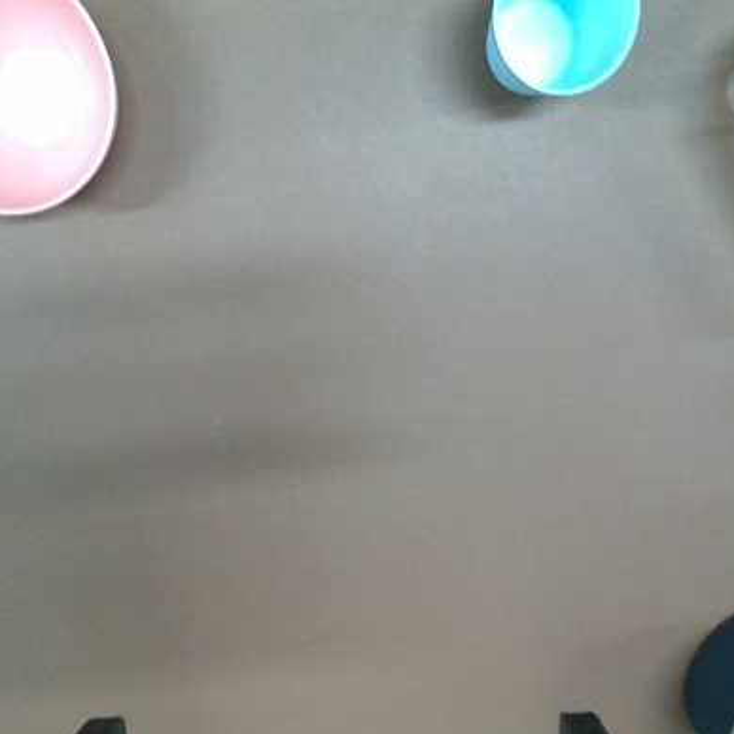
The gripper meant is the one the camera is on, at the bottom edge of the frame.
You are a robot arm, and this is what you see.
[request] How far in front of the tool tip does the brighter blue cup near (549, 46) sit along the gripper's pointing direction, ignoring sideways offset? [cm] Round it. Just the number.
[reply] 33
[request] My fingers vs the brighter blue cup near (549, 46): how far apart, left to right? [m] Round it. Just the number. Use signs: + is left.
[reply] -0.11
